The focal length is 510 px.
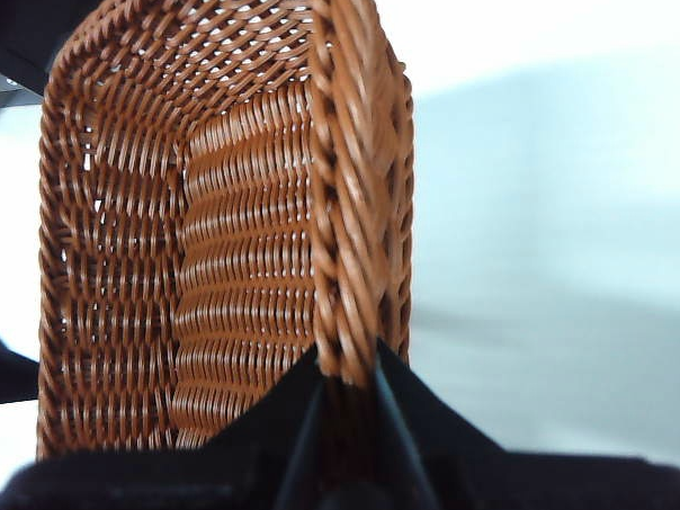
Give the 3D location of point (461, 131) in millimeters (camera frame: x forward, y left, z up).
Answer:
(326, -78, 80)

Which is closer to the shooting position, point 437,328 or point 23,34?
point 437,328

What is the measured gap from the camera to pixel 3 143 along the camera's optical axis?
0.727 metres

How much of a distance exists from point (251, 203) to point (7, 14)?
0.440 meters

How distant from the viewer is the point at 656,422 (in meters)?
0.223

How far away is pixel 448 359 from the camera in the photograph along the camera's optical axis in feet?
0.928

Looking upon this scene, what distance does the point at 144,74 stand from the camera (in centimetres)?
23.3

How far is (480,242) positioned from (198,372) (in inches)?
6.67

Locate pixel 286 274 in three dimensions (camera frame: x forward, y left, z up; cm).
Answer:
(20.6, 2.2, -0.8)

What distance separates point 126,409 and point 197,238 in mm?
86

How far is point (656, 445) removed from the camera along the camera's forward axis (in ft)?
0.725

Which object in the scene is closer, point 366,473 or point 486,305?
point 366,473

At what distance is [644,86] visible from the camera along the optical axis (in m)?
0.274

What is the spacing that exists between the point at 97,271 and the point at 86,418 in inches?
2.59

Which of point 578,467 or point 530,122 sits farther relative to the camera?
point 530,122

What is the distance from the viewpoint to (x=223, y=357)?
0.225 metres

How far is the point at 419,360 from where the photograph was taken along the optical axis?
0.959 feet

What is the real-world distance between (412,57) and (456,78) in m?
0.045

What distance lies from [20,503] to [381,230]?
83 mm

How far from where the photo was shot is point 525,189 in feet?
0.953

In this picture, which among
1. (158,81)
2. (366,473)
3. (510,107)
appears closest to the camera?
(366,473)

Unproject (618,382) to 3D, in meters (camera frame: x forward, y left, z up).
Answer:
(0.236, -0.130, -0.060)

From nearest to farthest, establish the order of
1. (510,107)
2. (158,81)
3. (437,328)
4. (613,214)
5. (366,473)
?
1. (366,473)
2. (158,81)
3. (613,214)
4. (437,328)
5. (510,107)
